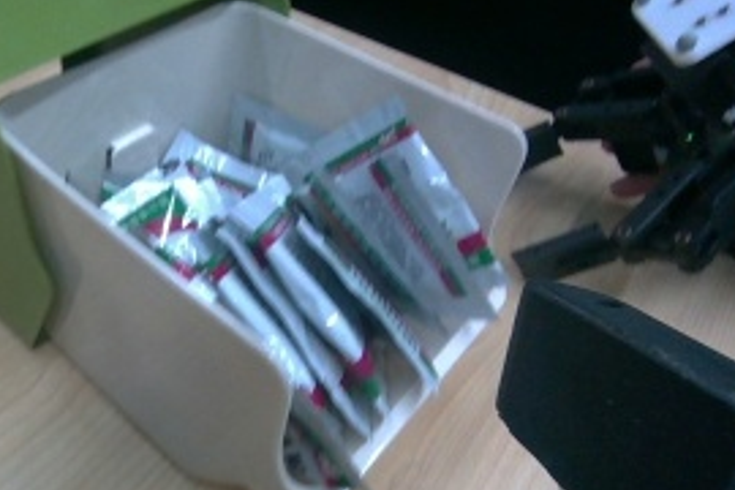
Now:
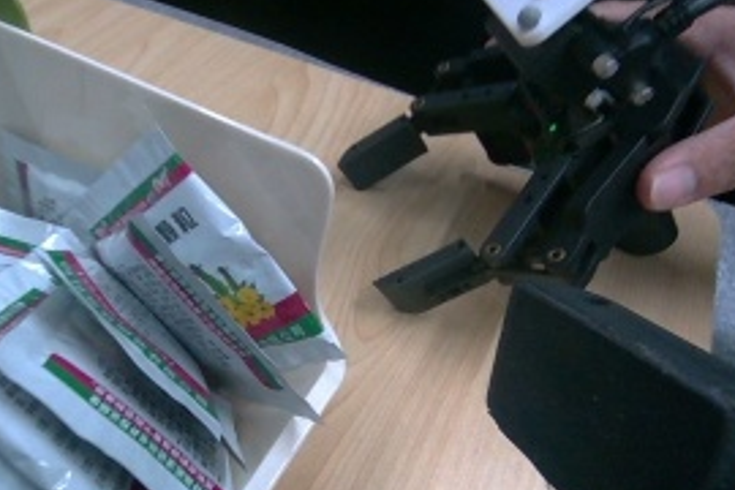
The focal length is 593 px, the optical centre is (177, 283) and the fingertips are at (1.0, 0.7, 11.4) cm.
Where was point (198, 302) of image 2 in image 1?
[412, 225]
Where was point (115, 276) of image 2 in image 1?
[343, 204]
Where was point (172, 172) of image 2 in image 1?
[400, 131]
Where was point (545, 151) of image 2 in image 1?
[680, 155]
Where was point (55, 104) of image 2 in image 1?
[295, 77]
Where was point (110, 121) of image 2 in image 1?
[347, 90]
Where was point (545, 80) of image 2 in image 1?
[689, 96]
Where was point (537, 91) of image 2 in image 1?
[679, 105]
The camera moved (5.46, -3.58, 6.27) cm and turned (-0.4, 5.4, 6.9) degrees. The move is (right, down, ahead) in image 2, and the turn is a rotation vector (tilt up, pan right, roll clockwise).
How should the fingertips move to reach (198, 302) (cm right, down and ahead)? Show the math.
Same point in image 1: (412, 225)
Lens distortion: small
Corrected for the turn = (412, 225) rotated by (0.4, -5.4, -6.9) degrees = (341, 199)
Disparity in x = 341 − 198 = 143 px
Pixels from centre = 341 − 177 = 164 px
Depth = (focal length × move right − pixels from centre × move ahead) / disparity = (593 × 5.46 − 164 × 6.27) / 143 = (3237.78 − 1028.28) / 143 = 2209.5 / 143 = 15.5 cm
Right of the camera = (x − centre x) × depth / focal length = (198 − 177) × 15.5 / 593 = 0.5 cm
Down from the camera = (y − centre y) × depth / focal length = (302 − 283) × 15.5 / 593 = 0.5 cm
Offset = (right, down, depth) − fingertips = (0.5, 0.5, 15.5) − (1.0, 0.7, 11.4) = (-0.5, -0.2, 4.1) cm
Between the fingers? no
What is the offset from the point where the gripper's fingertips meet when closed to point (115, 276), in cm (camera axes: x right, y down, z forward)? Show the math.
Same point in image 1: (343, 204)
Lens distortion: small
Corrected for the turn = (343, 204) rotated by (0.4, -5.4, -6.9) degrees = (274, 186)
Disparity in x = 274 − 115 = 159 px
Pixels from centre = 274 − 177 = 97 px
Depth = (focal length × move right − pixels from centre × move ahead) / disparity = (593 × 5.46 − 97 × 6.27) / 159 = (3237.78 − 608.19) / 159 = 2629.59 / 159 = 16.5 cm
Right of the camera = (x − centre x) × depth / focal length = (115 − 177) × 16.5 / 593 = -1.7 cm
Down from the camera = (y − centre y) × depth / focal length = (276 − 283) × 16.5 / 593 = -0.2 cm
Offset = (right, down, depth) − fingertips = (-1.7, -0.2, 16.5) − (1.0, 0.7, 11.4) = (-2.7, -0.9, 5.1) cm
Between the fingers? no
